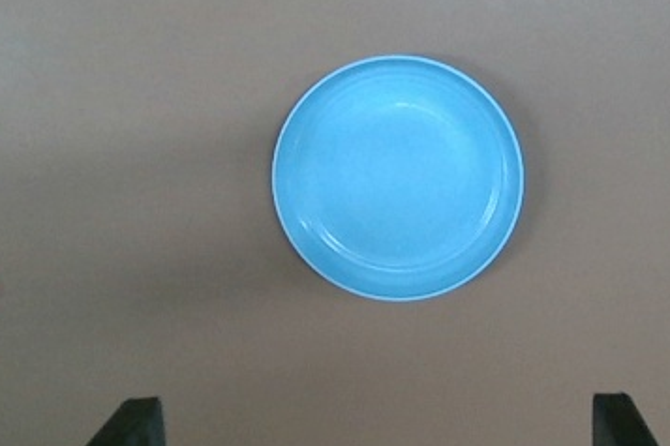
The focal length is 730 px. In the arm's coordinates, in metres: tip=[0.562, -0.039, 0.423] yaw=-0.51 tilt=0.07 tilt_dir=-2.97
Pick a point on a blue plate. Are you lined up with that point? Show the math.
Blue plate: pixel (398, 177)
Going straight down, the gripper lands at: (436, 132)
Gap right in the picture ≈ -0.030 m
Gap up in the picture ≈ -0.036 m
Picture right, in the arm's axes = (cos(yaw), sin(yaw)) = (cos(-0.51), sin(-0.51)) = (0.873, -0.488)
Picture up, in the arm's axes = (-sin(yaw), cos(yaw)) = (0.488, 0.873)
Move = gap right × picture right + gap up × picture up = -0.030 × (0.873, -0.488) + (-0.036) × (0.488, 0.873) = (-0.044, -0.017) m
Target = tip + move = (0.562, -0.039) + (-0.044, -0.017) = (0.518, -0.056) m
Length of the move = √((-0.044)² + (-0.017)²) = 0.047 m
Lined up (within 0.02 m)? 0.047 ≥ 0.02, so no
